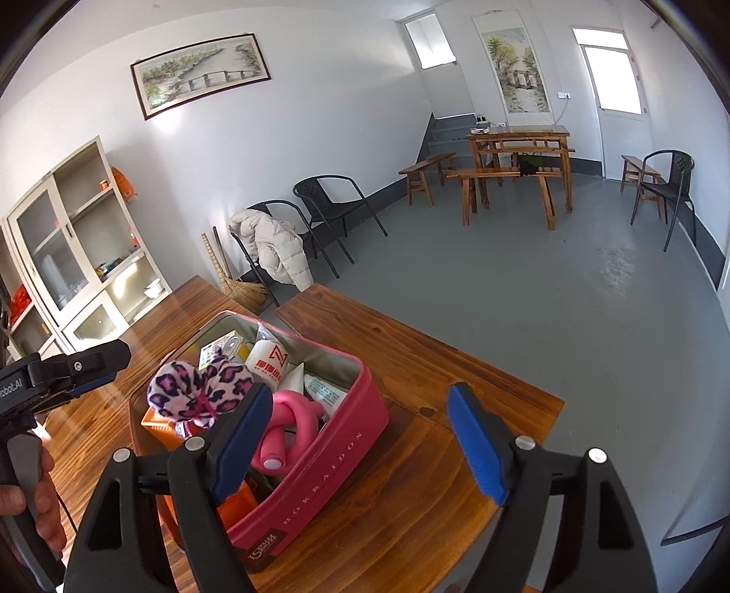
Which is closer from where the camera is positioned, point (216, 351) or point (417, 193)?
point (216, 351)

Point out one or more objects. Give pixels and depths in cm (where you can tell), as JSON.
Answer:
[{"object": "tin", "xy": [329, 456], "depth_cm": 14.7}, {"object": "pink ring", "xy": [292, 424]}]

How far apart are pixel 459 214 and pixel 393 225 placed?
2.123ft

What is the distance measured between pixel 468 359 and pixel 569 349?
0.77 metres

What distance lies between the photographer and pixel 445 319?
1.39 metres

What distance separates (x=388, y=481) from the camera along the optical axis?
161 mm

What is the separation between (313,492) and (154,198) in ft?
7.24

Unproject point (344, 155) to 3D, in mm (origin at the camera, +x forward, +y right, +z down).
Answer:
(2621, -142, -1637)

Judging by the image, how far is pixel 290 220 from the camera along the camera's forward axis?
2.34m

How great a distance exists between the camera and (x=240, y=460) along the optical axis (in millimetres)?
72

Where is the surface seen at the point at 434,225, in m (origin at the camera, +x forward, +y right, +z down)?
(2.368, 0.679, -0.771)

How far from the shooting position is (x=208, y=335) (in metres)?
0.31

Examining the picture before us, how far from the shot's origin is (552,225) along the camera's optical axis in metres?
1.71

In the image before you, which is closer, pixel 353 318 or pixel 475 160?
pixel 353 318

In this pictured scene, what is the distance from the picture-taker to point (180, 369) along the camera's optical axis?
168 mm

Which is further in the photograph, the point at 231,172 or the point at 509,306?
the point at 231,172

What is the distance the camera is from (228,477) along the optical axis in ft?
0.20

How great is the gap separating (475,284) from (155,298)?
6.613ft
